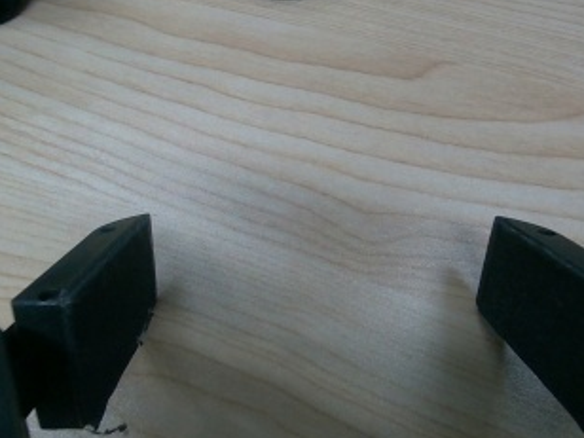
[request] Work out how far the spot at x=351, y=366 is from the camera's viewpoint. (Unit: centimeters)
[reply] Maybe 9.6 cm.
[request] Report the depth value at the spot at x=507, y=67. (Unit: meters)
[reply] 0.142 m.
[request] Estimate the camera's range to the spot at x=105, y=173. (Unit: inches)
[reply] 4.7 in.
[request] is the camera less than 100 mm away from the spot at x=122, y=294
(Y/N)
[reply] Y
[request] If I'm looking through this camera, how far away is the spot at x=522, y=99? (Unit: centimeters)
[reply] About 13.5 cm.
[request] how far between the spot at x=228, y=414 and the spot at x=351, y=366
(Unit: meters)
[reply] My estimate is 0.030 m.
